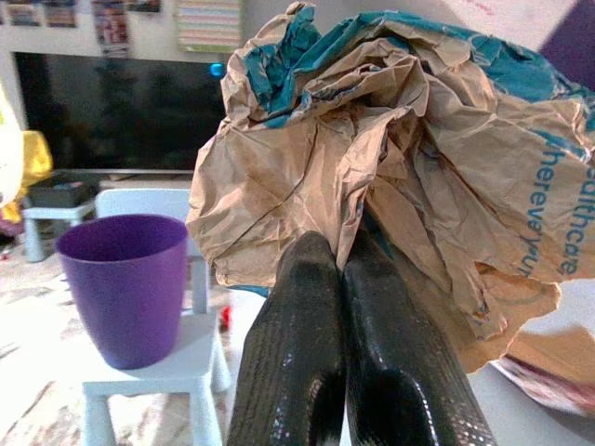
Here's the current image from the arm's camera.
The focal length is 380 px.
[request] Tell me the distance from the camera to point (x=155, y=312).
Options: 86.7cm | 314.7cm | 165.2cm | 599.6cm
[reply] 86.7cm
[request] Tell me the distance from the camera to point (x=361, y=190).
Options: 5.7cm | 2.7cm | 12.1cm
[reply] 12.1cm
[request] Tell me the distance from the camera to point (x=53, y=418).
Options: 48.1cm | 22.4cm | 103.6cm | 222.9cm
[reply] 103.6cm
[request] Tell me the distance from the camera to point (x=476, y=156).
Options: 9.6cm | 20.3cm | 4.6cm | 2.2cm
[reply] 9.6cm
[request] Tell me the distance from the camera to point (x=46, y=409).
Options: 49.0cm | 106.2cm
[reply] 106.2cm
